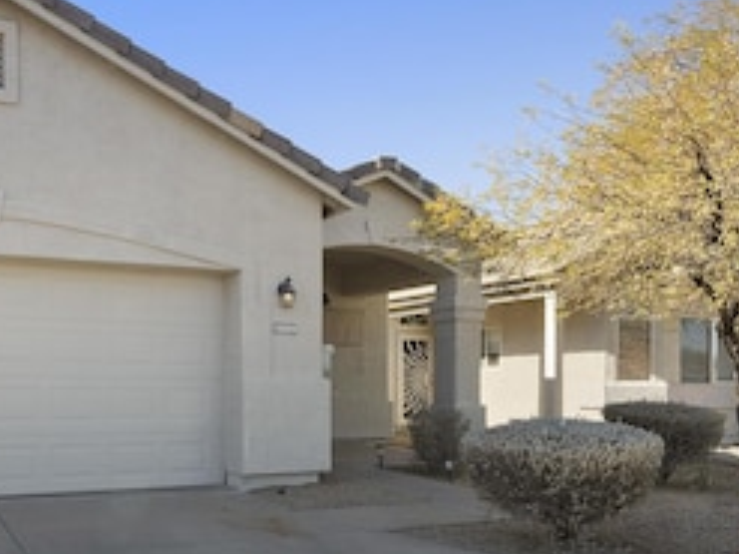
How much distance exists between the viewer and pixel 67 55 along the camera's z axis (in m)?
9.38

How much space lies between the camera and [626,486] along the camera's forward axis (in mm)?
7472

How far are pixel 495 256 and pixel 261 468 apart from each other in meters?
4.15

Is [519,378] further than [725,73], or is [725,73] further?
[519,378]

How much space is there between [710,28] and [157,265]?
22.3ft

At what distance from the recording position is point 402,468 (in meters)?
12.9

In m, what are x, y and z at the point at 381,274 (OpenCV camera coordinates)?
(0.14, 0.00, 15.94)

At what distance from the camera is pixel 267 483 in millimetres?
10266

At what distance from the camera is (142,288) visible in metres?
9.93

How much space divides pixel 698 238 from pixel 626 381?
8705 mm

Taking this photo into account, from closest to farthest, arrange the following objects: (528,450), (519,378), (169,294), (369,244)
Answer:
(528,450) → (169,294) → (369,244) → (519,378)

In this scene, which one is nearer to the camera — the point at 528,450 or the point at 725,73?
the point at 528,450

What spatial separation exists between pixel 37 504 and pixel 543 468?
186 inches

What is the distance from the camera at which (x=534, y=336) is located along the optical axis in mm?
19304

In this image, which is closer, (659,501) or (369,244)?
(659,501)

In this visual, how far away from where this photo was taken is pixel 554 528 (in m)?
7.60

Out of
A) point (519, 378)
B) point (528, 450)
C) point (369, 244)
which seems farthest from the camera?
point (519, 378)

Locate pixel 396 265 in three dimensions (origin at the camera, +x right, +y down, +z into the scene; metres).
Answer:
(0.36, -0.14, 14.86)

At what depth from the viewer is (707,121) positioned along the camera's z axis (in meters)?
9.94

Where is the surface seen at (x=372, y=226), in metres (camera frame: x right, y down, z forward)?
(-0.01, -0.65, 12.79)

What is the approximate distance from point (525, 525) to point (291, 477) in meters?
3.20

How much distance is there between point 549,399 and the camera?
60.3 ft

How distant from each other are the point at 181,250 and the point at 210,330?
1070mm
